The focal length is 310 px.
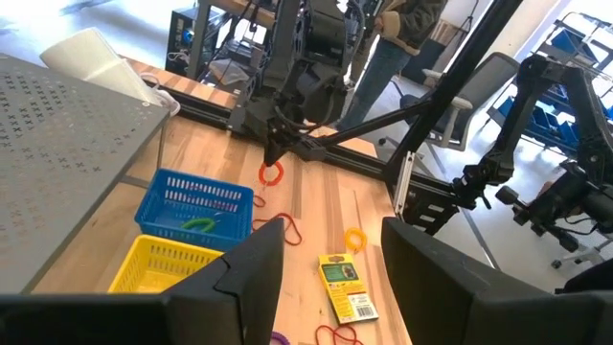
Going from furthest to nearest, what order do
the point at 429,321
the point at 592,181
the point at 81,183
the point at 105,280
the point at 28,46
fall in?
1. the point at 28,46
2. the point at 592,181
3. the point at 105,280
4. the point at 81,183
5. the point at 429,321

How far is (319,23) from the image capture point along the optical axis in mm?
445

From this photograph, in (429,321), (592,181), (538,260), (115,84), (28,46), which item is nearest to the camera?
(429,321)

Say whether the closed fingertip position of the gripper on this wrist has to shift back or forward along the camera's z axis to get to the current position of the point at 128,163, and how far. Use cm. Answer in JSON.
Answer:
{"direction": "forward", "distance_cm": 22.6}

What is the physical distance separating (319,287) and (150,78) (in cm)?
63.6

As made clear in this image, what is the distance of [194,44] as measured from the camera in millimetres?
1893

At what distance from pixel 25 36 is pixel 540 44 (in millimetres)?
5162

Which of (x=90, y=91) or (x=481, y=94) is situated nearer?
(x=90, y=91)

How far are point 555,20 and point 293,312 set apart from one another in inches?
192.28

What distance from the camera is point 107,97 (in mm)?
399

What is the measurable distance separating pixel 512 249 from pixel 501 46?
2751 mm

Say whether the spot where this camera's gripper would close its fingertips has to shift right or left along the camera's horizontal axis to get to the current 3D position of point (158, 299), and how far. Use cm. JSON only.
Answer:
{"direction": "left", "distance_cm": 2.7}

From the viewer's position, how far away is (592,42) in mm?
3586

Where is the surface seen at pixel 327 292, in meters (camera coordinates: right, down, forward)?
(0.029, 0.185, 0.488)

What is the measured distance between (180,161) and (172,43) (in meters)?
2.094

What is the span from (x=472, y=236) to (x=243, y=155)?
238.4 cm

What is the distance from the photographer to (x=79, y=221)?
26.4 centimetres

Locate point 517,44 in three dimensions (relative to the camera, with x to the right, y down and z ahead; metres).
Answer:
(2.652, -1.658, 3.888)

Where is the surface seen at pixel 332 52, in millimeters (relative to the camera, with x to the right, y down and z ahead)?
(36, -183, 460)

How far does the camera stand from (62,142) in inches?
12.55

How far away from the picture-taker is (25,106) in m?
0.337

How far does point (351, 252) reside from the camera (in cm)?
57.8

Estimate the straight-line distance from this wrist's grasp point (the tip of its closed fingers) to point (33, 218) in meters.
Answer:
0.273

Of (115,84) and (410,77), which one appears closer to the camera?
(115,84)

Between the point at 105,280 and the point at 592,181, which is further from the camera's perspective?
the point at 592,181

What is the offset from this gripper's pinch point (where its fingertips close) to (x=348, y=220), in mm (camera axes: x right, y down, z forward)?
(72, 75, 535)

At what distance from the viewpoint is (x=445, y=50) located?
14.940ft
